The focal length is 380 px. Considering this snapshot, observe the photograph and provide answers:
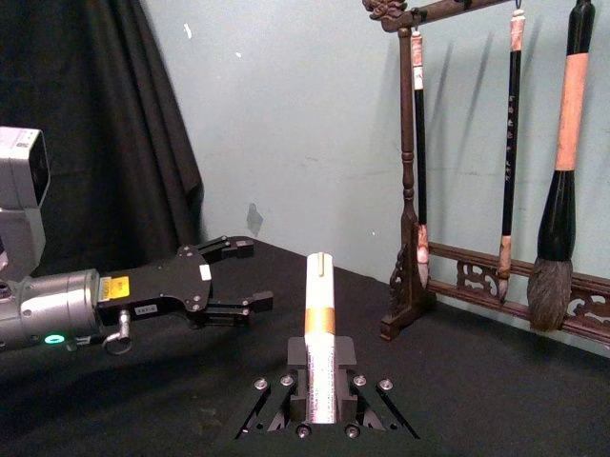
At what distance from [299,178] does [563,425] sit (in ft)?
1.588

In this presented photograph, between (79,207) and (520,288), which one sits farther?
(79,207)

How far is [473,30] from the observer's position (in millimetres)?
370

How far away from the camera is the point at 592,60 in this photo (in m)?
0.307

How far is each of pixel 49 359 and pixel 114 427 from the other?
0.190 metres

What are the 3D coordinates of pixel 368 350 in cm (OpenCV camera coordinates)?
(7.4, 13.8, 42.2)

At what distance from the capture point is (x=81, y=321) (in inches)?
12.18

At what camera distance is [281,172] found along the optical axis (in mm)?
693

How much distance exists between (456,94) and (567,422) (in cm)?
32.2

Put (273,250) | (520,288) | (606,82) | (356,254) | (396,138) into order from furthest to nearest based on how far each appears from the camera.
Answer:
(273,250), (356,254), (396,138), (520,288), (606,82)

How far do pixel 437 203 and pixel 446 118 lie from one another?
3.97 inches

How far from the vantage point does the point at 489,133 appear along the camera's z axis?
15.33 inches

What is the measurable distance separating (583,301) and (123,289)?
40.2 cm

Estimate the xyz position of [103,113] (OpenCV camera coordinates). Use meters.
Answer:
(-0.464, -0.269, 0.867)

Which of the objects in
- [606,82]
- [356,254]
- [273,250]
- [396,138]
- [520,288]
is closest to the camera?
[606,82]

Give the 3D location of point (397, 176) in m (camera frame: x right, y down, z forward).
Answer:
(0.126, -0.070, 0.499)

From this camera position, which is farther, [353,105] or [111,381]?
[353,105]

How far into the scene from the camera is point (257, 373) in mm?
407

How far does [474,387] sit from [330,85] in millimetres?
423

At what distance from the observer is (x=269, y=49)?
0.615 metres

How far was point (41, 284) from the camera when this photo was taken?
31.0cm

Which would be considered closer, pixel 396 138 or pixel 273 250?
pixel 396 138

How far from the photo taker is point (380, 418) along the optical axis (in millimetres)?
121
